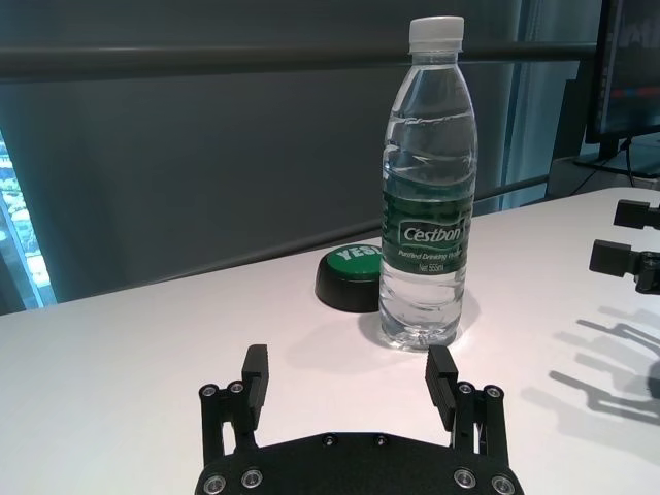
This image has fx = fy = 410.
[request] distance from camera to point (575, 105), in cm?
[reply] 114.6 cm
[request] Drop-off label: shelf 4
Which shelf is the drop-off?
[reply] The drop-off is shelf 4.
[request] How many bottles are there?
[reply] Just one.
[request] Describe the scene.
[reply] A clear Cestbon water bottle with a white cap stands on a white table, next to a green button on a black base. Black gripper jaws reach in from the bottom, and more black gripper parts show at the right edge. Behind the table are a dark panel with a rail and part of a screen.
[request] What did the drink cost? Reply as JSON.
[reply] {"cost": null, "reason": "The photo doesn't show what it cost."}
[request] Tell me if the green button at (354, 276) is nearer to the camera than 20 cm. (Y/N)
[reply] N
